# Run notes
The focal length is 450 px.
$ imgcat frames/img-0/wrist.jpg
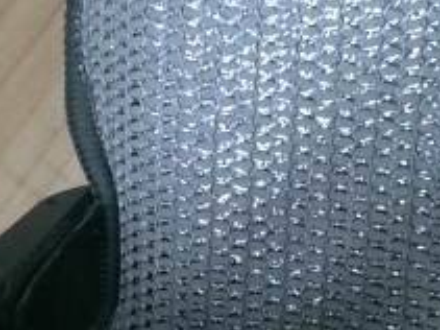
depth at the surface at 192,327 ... 81 millimetres
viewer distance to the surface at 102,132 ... 84 millimetres
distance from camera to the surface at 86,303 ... 82 millimetres
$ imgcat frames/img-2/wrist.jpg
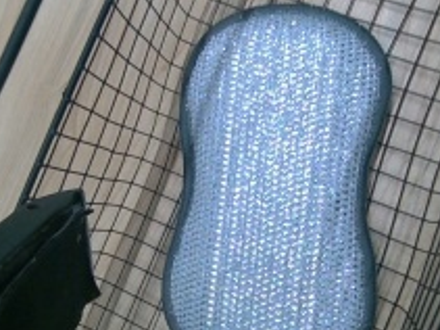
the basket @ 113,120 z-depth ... 249 millimetres
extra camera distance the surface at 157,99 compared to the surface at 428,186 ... 44 millimetres
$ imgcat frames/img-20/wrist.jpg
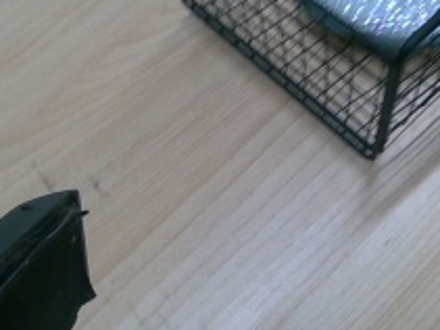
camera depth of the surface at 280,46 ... 244 millimetres
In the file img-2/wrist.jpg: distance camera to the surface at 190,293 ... 203 millimetres
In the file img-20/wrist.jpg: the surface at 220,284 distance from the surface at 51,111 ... 144 millimetres
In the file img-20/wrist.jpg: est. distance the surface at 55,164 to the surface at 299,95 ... 136 millimetres
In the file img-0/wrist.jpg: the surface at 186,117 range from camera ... 79 millimetres
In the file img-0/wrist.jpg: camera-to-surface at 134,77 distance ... 82 millimetres
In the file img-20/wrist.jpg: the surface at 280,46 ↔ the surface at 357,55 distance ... 41 millimetres
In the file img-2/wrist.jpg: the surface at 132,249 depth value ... 230 millimetres
